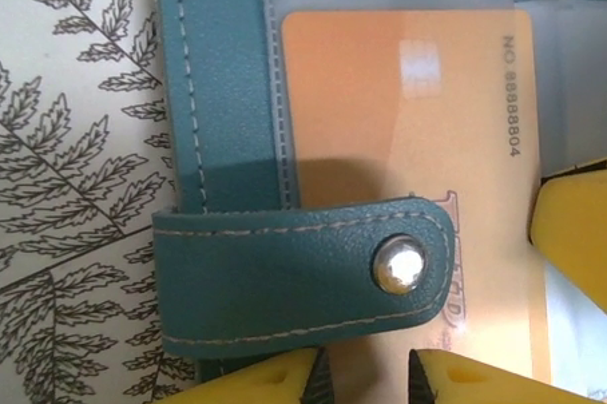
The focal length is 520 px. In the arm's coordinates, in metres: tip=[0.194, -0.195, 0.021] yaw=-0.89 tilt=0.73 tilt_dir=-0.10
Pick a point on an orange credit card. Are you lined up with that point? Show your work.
Orange credit card: pixel (413, 101)
Going straight down, the gripper lands at: (366, 370)
Error right in the picture ≈ 0.010 m
Error up in the picture ≈ 0.049 m
Picture right, in the arm's axes = (cos(yaw), sin(yaw)) = (cos(-0.89), sin(-0.89)) = (0.629, -0.777)
Picture up, in the arm's axes = (-sin(yaw), cos(yaw)) = (0.777, 0.629)
Move = error right · picture right + error up · picture up = 0.010 · (0.629, -0.777) + 0.049 · (0.777, 0.629) = (0.044, 0.023) m
Target = tip + move = (0.194, -0.195) + (0.044, 0.023) = (0.238, -0.172) m
Length of the move = √(0.044² + 0.023²) = 0.050 m
Lined up (within 0.02 m)? 0.050 ≥ 0.02, so no
